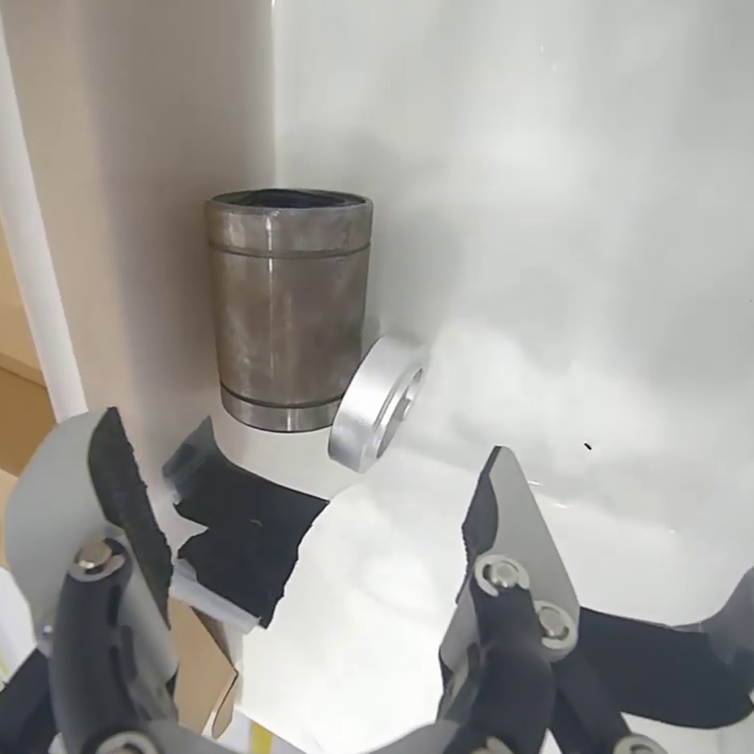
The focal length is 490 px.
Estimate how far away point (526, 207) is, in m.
0.14
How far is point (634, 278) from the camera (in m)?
0.14
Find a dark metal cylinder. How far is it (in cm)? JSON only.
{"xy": [288, 253], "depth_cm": 13.2}
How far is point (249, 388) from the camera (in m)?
0.16
